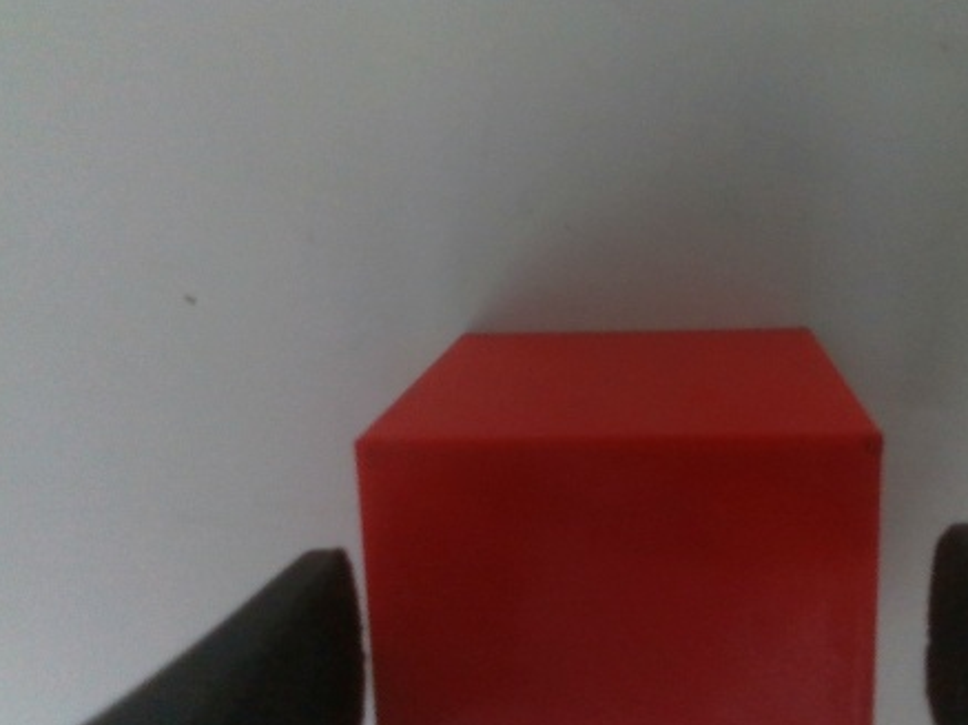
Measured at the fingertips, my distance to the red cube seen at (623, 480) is 1.2 inches.
